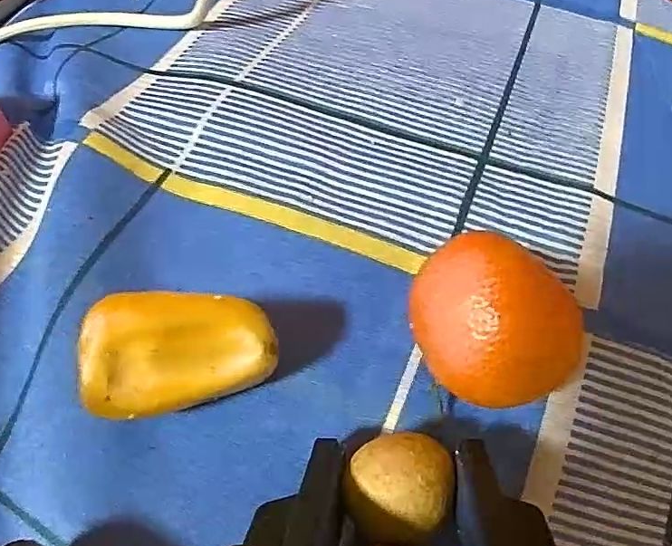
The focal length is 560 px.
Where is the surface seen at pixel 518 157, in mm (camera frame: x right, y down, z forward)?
(59, -39, 173)

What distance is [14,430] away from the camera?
12.8 centimetres

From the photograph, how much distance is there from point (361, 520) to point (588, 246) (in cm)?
10.2

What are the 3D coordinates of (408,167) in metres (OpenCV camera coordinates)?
(0.022, -0.033, 0.172)

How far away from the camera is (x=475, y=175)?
0.170 meters

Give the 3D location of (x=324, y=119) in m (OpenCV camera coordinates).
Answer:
(-0.004, -0.052, 0.185)

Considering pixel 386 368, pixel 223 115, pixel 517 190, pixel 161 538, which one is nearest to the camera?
pixel 161 538

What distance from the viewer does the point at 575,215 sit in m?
0.159

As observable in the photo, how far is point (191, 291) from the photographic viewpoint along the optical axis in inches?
5.92

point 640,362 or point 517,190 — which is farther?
point 517,190

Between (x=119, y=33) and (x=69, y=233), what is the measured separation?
0.384 feet

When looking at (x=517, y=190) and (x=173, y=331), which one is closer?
(x=173, y=331)

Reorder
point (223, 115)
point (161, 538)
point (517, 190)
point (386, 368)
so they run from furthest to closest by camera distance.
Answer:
point (223, 115), point (517, 190), point (386, 368), point (161, 538)

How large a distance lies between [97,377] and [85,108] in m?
0.115

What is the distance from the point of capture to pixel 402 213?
0.533 feet

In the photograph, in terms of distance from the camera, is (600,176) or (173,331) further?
(600,176)

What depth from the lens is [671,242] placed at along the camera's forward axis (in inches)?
5.96

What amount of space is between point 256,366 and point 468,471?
51mm

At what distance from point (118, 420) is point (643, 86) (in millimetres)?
216

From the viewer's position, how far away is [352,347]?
14.1 centimetres

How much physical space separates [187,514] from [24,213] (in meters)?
0.113

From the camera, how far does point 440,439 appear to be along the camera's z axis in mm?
127

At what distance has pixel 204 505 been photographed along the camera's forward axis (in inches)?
4.73
